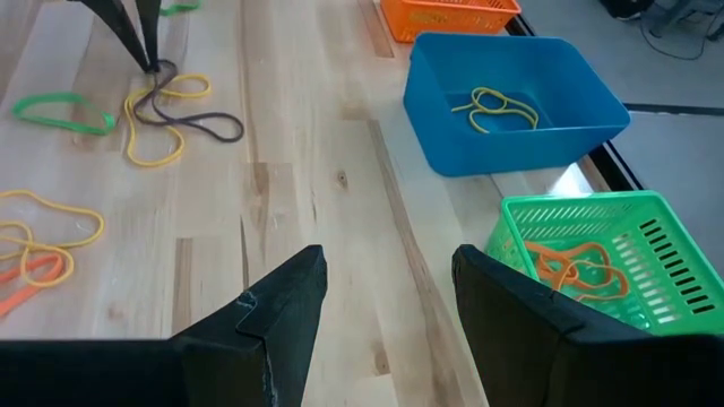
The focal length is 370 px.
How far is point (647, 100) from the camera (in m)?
2.11
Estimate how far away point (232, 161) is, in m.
0.30
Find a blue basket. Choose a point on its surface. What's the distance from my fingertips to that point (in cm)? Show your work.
Where the fingertips would meet: at (395, 262), depth ≈ 10.9 cm
Blue basket: at (454, 147), depth ≈ 30.1 cm
Forward = object depth - fingertip depth = 30.1 - 10.9 = 19.2 cm
Right of the fingertips ≈ 6.6 cm
Down from the fingertips ≈ -6.1 cm
Distance = √(forward² + right² + down²) = √(19.2² + 6.6² + (-6.1)²) = 21.2 cm
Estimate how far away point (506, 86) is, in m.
0.42
